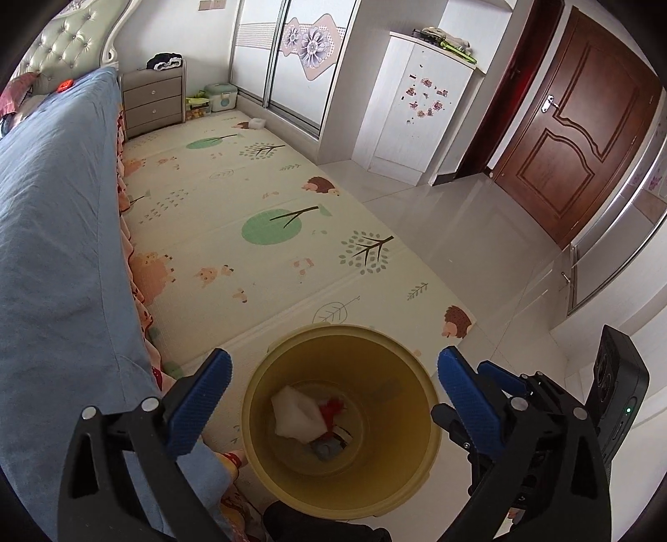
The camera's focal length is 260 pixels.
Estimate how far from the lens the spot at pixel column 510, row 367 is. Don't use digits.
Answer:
seventy-four centimetres
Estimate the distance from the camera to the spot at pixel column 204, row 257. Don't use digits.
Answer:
seventy centimetres
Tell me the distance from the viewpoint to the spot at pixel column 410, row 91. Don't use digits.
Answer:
eighty-seven centimetres
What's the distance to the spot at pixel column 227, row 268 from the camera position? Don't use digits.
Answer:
sixty-nine centimetres
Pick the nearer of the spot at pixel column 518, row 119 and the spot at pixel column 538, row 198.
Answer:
the spot at pixel column 518, row 119
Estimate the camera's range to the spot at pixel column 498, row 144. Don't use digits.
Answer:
one hundred fifty-seven centimetres
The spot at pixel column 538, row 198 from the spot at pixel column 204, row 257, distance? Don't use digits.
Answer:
two hundred thirty-one centimetres
